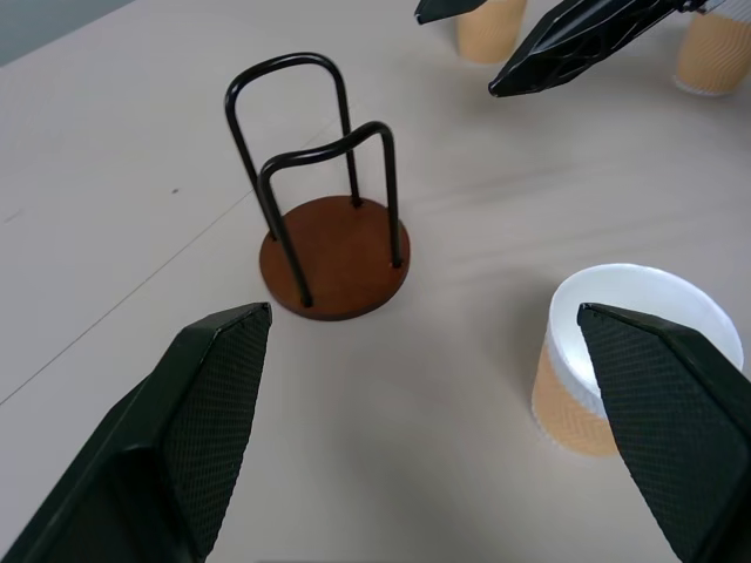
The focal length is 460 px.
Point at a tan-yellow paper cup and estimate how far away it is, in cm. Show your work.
Location: (486, 29)
Opposite edges: (458, 31), (519, 31)
Apparent span = 519 - 458 = 61 px
Physical span ≈ 5.6 cm
Distance from the camera = focal length · physical span / apparent span = 460 · 5.6 / 61 = 42.2 cm
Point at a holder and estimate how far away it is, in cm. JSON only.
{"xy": [337, 231], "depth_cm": 33.1}
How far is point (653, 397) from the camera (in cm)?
7.7
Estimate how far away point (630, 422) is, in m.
0.084
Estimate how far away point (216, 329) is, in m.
0.077
